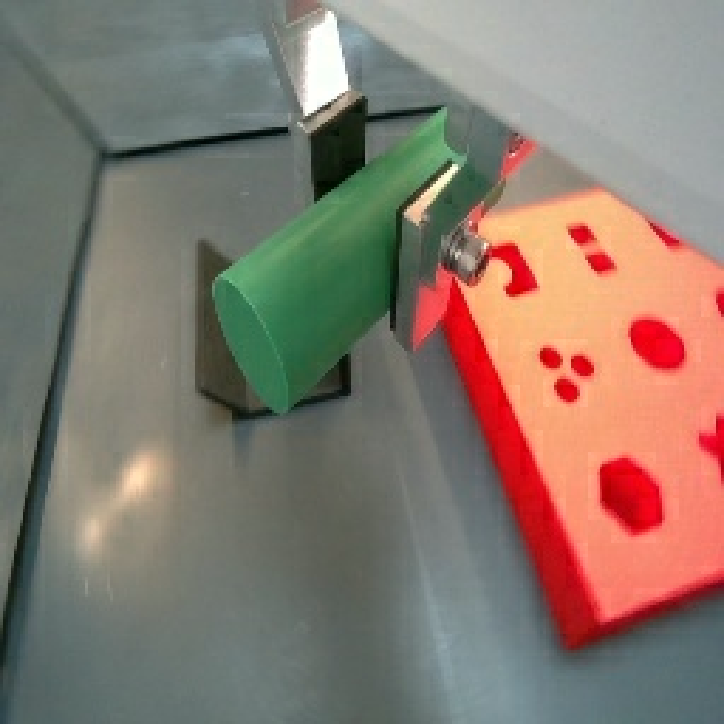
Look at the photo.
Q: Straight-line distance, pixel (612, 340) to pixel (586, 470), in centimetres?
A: approx 8.3 centimetres
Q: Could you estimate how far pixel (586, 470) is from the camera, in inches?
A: Pixel (586, 470) sits about 9.8 inches away.
